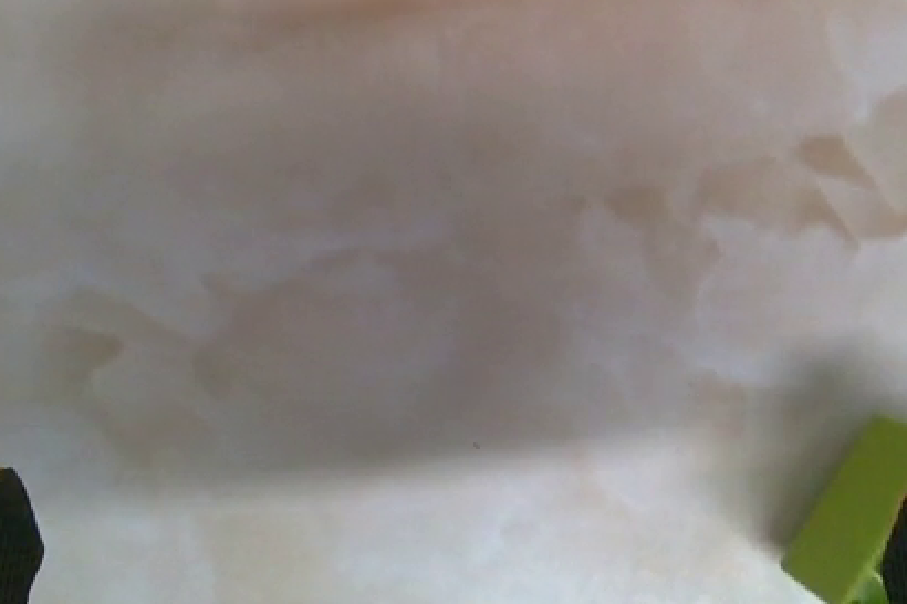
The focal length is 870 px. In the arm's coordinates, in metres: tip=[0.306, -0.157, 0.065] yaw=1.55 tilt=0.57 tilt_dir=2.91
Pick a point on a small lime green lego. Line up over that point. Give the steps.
Small lime green lego: pixel (835, 556)
Going straight down, the gripper lands at: (412, 435)
Error right in the image: about 0.065 m
Error up in the image: about -0.017 m
Image right, in the arm's axes = (cos(yaw), sin(yaw)) = (cos(1.55), sin(1.55)) = (0.021, 1.000)
Image up, in the arm's axes = (-sin(yaw), cos(yaw)) = (-1.000, 0.021)
Move = error right * image right + error up * image up = 0.065 * (0.021, 1.000) + (-0.017) * (-1.000, 0.021) = (0.018, 0.065) m
New position = tip + move = (0.306, -0.157) + (0.018, 0.065) = (0.324, -0.092) m
Length of the move = sqrt(0.018^2 + 0.065^2) = 0.067 m
Lined up already (within 0.02 m)? 0.067 >= 0.02, so no
